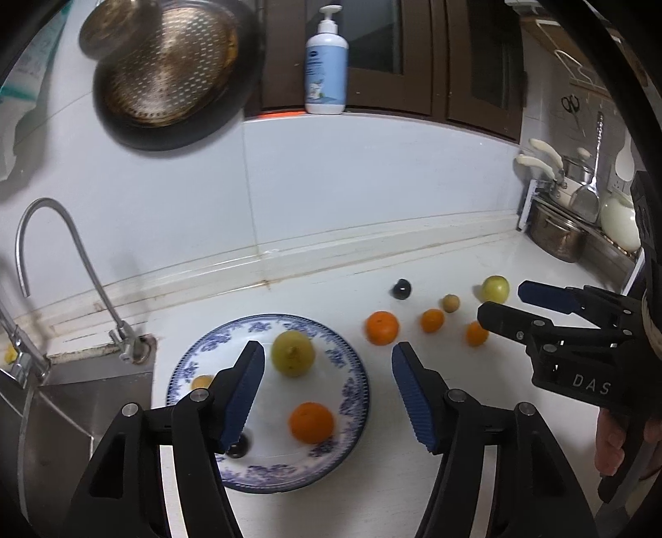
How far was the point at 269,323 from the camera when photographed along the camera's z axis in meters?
0.313

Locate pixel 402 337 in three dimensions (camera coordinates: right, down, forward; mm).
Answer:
(94, 72, 307)

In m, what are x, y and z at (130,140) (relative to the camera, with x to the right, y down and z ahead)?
(-0.238, -0.169, 0.200)

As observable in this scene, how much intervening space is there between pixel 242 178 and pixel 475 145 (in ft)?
1.477

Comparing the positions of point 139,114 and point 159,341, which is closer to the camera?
point 139,114

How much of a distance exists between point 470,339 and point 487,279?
0.117m

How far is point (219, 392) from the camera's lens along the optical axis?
7.7cm

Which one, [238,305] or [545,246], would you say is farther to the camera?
[545,246]

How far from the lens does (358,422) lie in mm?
206

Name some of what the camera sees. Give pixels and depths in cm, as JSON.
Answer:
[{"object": "dark fruit", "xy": [238, 449], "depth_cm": 17.8}]

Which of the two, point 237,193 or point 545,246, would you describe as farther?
point 545,246

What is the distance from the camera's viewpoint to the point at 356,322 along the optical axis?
1.086 ft

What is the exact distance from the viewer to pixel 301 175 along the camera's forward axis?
0.336m

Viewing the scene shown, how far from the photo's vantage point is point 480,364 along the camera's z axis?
26.3cm

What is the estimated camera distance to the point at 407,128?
1.127 feet

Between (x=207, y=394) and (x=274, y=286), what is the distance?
1.070 feet

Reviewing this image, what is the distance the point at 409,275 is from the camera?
16.32 inches

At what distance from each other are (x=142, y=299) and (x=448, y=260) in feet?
1.804
